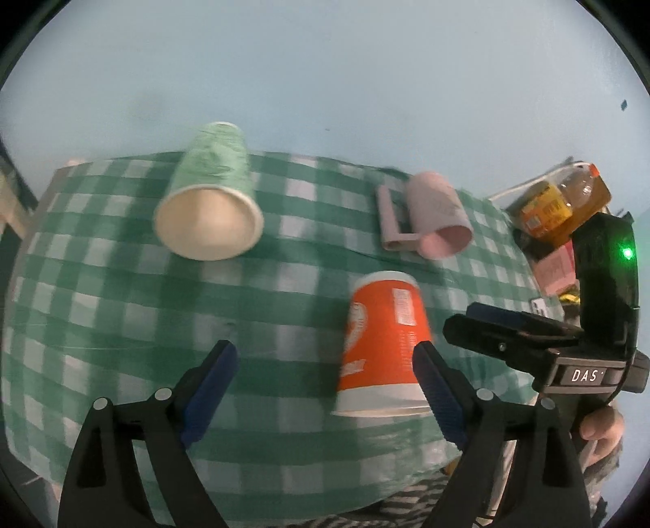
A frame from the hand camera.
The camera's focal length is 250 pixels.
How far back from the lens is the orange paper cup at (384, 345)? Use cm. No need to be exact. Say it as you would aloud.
Sixteen centimetres
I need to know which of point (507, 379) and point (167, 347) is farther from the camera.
Point (507, 379)
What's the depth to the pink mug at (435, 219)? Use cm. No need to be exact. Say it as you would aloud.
Twenty-five centimetres
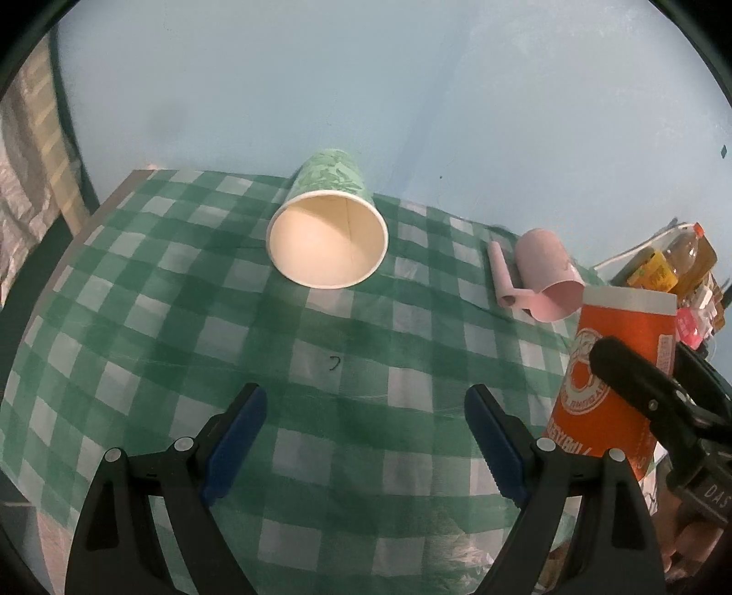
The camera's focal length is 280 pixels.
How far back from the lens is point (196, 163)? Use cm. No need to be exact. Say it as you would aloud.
Twenty-eight centimetres
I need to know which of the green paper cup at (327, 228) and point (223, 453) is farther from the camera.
The green paper cup at (327, 228)
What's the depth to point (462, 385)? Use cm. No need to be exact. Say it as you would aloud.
Twenty-one centimetres
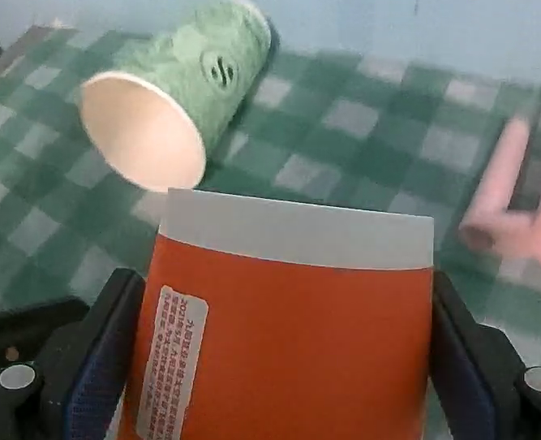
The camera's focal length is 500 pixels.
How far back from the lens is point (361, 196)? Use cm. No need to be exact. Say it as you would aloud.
Twenty-nine centimetres
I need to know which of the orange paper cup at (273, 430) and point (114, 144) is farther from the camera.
Point (114, 144)
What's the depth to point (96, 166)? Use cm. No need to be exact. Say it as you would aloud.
Thirty-three centimetres
